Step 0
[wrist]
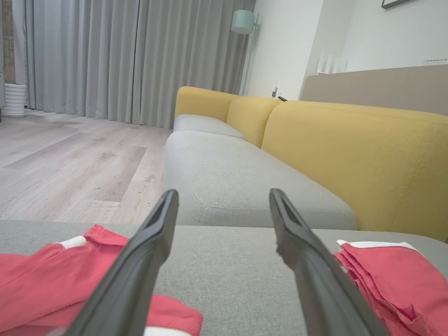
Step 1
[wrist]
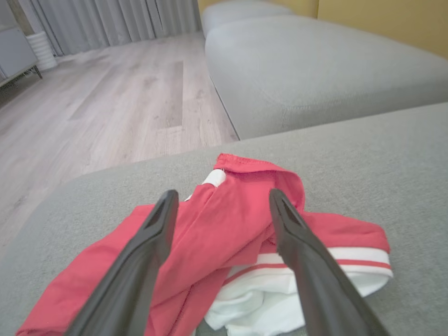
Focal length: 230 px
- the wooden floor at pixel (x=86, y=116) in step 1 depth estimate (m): 1.4
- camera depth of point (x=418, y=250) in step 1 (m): 0.2
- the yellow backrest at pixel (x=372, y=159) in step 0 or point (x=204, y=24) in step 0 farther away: point (x=204, y=24) in step 0
